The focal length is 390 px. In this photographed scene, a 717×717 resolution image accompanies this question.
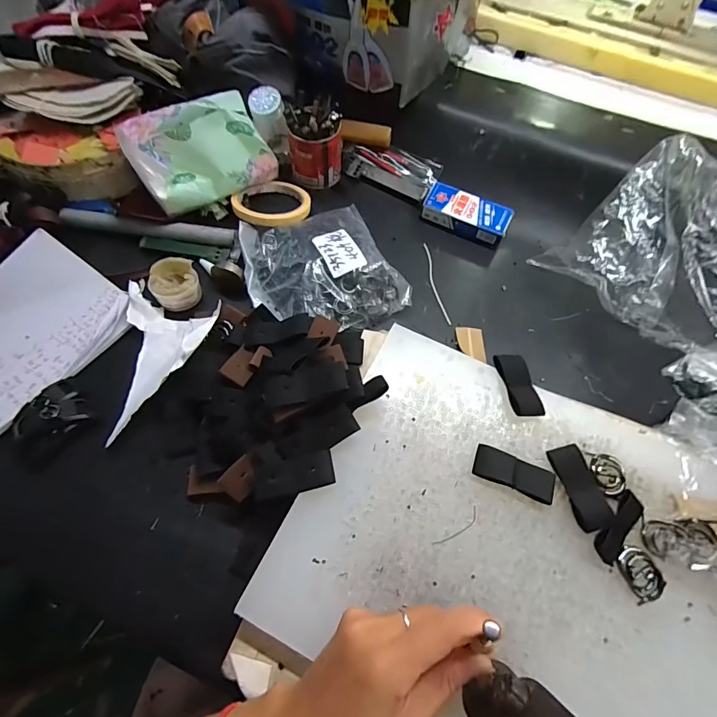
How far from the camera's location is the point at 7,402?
0.359 m

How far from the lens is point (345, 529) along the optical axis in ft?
0.948

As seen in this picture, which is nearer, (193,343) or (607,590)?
(607,590)

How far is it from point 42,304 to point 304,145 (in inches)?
12.91

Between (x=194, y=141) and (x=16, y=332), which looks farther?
(x=194, y=141)

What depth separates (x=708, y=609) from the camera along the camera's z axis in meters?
0.275

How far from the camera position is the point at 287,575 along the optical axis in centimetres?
27.2

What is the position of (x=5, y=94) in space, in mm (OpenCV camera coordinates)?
(-393, -294, 439)

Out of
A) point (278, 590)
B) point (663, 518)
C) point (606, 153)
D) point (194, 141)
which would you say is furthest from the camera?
point (606, 153)

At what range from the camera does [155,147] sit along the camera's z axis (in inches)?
16.51

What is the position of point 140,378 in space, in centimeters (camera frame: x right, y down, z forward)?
(-21.0, 1.9, 38.1)

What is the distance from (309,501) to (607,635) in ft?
0.729

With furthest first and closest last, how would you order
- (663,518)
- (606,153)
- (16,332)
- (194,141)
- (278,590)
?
(606,153) > (194,141) > (16,332) > (663,518) > (278,590)

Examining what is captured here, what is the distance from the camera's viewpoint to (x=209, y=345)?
37.5 cm

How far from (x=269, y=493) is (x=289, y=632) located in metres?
0.089

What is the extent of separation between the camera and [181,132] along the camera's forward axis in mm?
410

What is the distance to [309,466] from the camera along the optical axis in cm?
30.5

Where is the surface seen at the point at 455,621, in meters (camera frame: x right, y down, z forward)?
(0.050, 0.136, 0.204)

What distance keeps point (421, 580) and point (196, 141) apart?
0.465 meters

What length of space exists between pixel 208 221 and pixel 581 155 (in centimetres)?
45.4

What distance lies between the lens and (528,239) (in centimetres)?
50.2

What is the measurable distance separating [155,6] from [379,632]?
654 millimetres

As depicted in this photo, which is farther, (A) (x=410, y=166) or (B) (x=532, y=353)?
(A) (x=410, y=166)
